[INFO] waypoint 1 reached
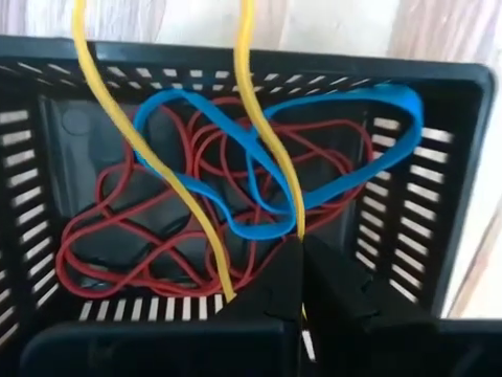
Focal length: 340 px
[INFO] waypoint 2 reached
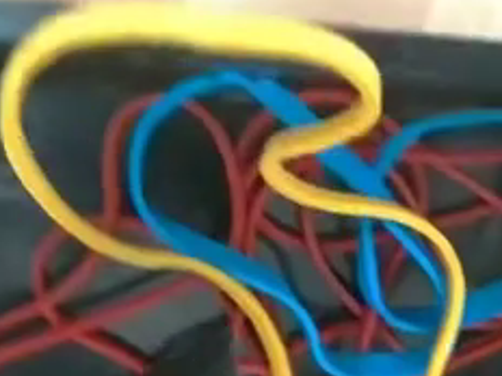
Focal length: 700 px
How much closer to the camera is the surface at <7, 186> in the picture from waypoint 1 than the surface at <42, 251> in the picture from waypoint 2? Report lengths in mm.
22
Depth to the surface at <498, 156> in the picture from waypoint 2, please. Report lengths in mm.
133
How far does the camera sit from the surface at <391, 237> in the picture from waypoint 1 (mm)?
135
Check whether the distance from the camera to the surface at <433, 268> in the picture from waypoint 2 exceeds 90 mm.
Yes.
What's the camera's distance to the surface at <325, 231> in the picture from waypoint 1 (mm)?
158
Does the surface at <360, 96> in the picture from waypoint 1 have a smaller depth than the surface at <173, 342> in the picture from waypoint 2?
Yes.
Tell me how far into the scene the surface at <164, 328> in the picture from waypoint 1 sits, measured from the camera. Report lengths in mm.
35
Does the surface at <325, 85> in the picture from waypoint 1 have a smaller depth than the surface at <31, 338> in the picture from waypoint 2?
Yes.
